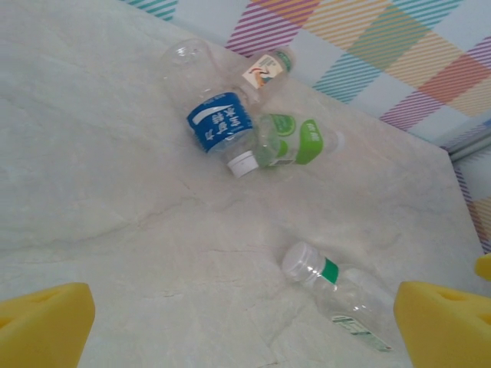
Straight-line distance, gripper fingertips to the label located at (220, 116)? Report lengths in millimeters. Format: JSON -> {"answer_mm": 253}
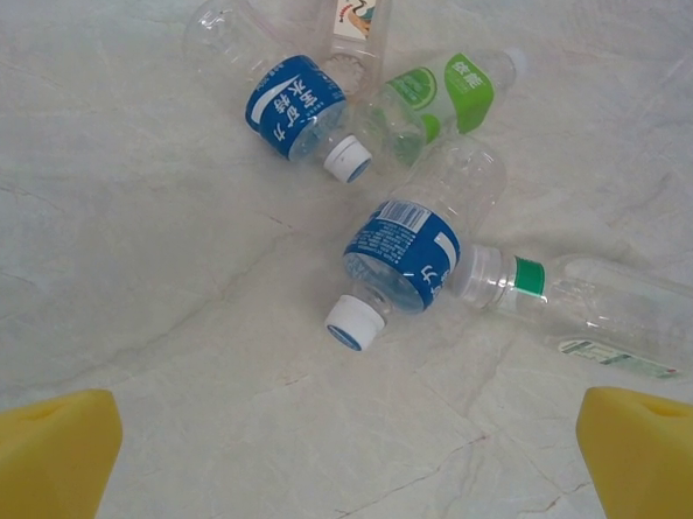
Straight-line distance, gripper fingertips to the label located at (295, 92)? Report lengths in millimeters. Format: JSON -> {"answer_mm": 258}
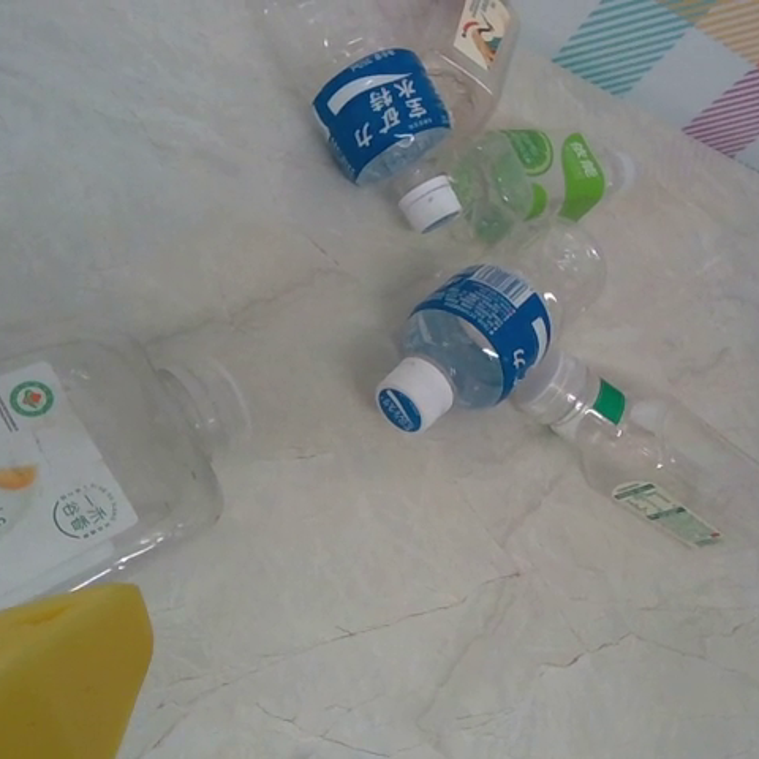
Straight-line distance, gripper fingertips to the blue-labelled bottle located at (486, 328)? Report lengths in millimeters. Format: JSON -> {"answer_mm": 203}
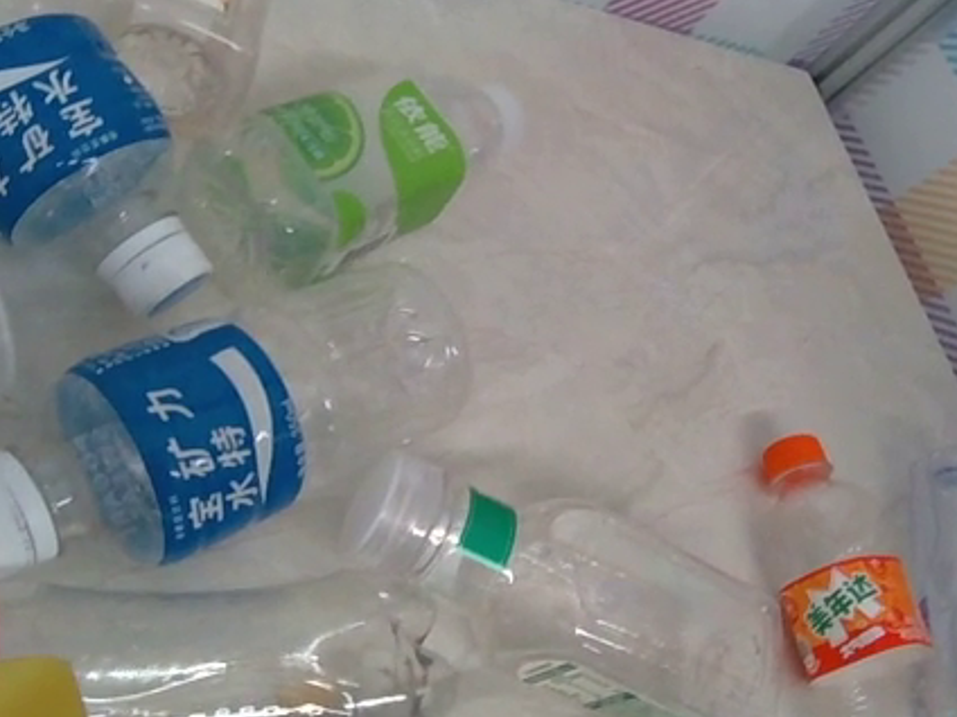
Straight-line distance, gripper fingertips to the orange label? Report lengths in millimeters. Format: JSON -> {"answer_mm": 325}
